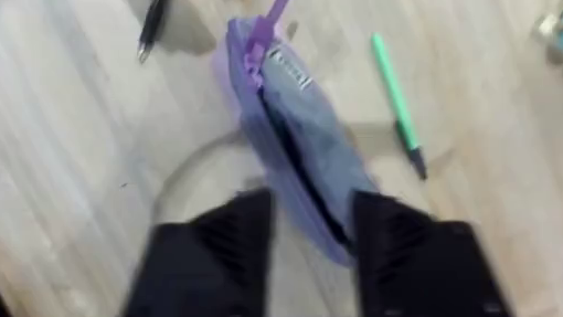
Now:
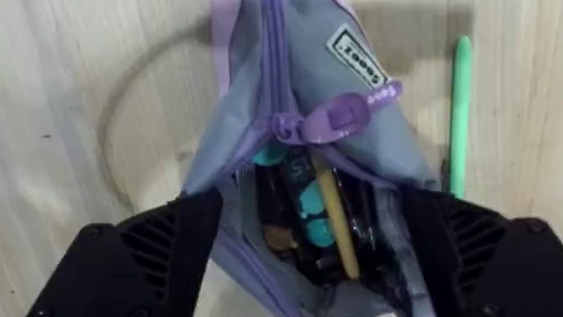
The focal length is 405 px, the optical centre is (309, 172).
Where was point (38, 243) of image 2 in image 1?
[129, 268]
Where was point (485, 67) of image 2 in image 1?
[396, 51]
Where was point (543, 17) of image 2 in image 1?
[420, 9]
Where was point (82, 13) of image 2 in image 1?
[133, 95]
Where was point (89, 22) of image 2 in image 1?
[138, 99]
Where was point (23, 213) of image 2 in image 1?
[116, 247]
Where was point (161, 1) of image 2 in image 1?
[180, 73]
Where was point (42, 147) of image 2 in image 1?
[122, 192]
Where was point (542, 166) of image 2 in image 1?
[464, 103]
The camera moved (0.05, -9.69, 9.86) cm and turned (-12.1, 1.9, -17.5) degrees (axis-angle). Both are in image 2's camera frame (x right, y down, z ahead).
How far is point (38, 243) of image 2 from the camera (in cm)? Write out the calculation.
Same point in image 1: (129, 268)
Lens distortion: small
Without the rotation = (129, 268) rotated by (12.1, -1.9, 17.5) degrees = (108, 123)
Shift in y = 123 - 243 = -120 px
Pixels from centre = 123 - 172 = -49 px
Depth = (focal length * move down - pixels from centre * move ahead) / shift = (405 * (-9.69) - (-49) * 9.86) / (-120) = (-3924.45 - (-483.14)) / (-120) = -3441.31 / (-120) = 28.7 cm
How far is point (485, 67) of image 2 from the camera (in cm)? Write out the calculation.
Same point in image 1: (396, 51)
Lens distortion: small
Without the rotation = (396, 51) rotated by (12.1, -1.9, 17.5) degrees = (437, -13)
Shift in y = -13 - 67 = -80 px
Pixels from centre = -13 - 172 = -185 px
Depth = (focal length * move down - pixels from centre * move ahead) / shift = (405 * (-9.69) - (-185) * 9.86) / (-80) = (-3924.45 - (-1824.1)) / (-80) = -2100.35 / (-80) = 26.3 cm
